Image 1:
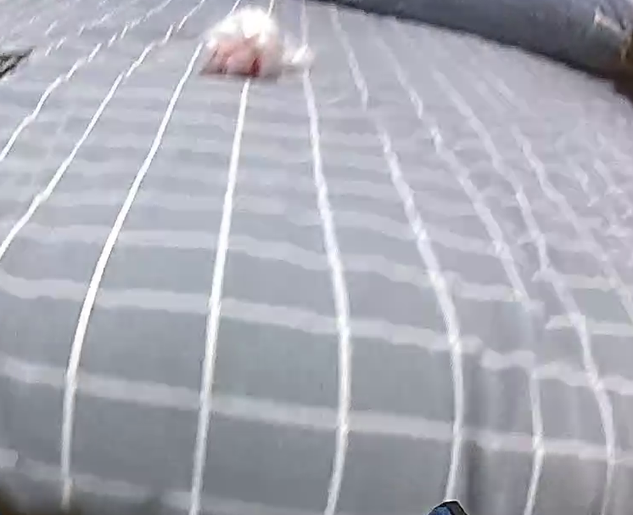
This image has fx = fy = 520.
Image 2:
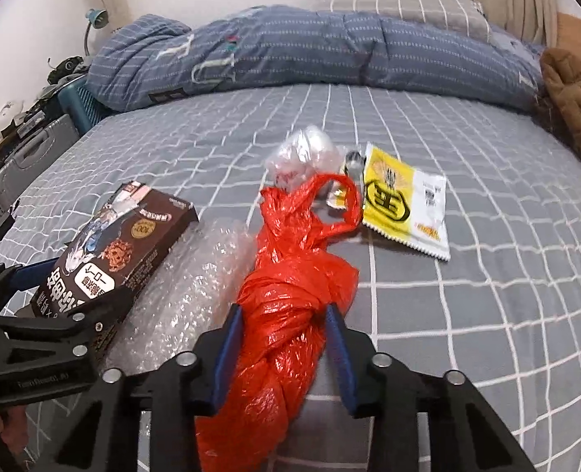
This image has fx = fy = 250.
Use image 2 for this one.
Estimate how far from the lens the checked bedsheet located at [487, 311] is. The camera is 13.1 cm from the checked bedsheet located at [487, 311].
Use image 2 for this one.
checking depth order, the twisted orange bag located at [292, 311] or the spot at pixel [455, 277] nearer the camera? The twisted orange bag located at [292, 311], I think.
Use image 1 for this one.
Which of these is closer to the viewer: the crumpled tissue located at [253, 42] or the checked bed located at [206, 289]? The checked bed is in front.
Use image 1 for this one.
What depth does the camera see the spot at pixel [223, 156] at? Around 30.5 cm.
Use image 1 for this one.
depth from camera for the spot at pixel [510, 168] Close to 38.8 cm.
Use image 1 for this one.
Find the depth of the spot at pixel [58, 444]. It's roughly 16.3 cm from the lens.
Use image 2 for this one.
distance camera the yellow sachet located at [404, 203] Looks like 19.3 cm.
